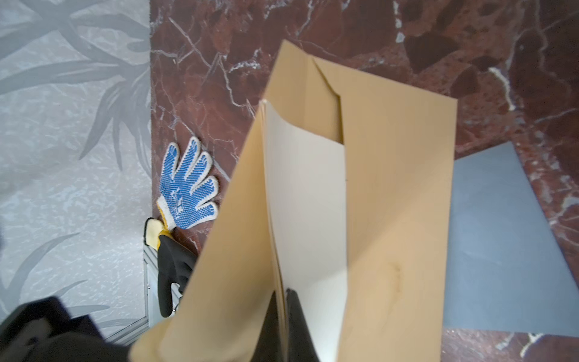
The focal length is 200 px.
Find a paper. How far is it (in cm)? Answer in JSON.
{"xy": [511, 287], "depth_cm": 13.0}
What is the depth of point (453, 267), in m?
0.147
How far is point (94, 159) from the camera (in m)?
0.427
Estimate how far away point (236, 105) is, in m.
0.264
